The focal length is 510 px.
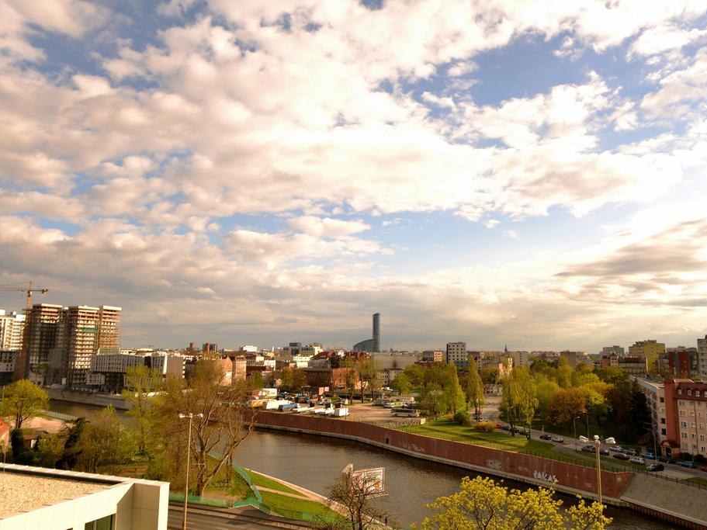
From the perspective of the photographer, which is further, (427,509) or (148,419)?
(148,419)

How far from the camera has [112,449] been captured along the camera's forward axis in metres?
54.0

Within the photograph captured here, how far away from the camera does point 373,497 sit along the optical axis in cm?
4249

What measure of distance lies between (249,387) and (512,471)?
3381cm

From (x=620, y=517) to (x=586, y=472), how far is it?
23.1ft

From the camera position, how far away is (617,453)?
6216 centimetres

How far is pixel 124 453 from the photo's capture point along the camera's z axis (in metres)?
56.4

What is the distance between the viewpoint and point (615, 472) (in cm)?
5292

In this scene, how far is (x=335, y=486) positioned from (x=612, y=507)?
28.7 metres

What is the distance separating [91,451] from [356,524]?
29073 millimetres

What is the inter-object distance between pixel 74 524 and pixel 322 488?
134 feet

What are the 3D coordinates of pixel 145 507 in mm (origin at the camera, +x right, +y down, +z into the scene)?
(-8813, 10325, 22190)

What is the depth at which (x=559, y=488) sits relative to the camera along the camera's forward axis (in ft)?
183

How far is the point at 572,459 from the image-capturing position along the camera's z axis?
5877cm

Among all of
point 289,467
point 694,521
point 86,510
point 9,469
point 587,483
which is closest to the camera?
point 86,510

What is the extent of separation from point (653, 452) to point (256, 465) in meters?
52.9

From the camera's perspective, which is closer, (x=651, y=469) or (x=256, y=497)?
(x=256, y=497)

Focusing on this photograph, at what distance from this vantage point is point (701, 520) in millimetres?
43537

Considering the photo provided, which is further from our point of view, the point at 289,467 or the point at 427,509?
the point at 289,467

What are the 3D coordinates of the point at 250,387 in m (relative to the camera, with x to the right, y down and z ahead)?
(-13.50, 16.12, 68.13)

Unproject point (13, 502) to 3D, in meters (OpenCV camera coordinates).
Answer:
(-13.36, 9.36, 20.75)

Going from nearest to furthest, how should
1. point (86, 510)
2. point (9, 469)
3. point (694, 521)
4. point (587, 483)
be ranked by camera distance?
point (86, 510), point (9, 469), point (694, 521), point (587, 483)

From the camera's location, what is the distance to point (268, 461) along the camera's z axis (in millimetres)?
72065
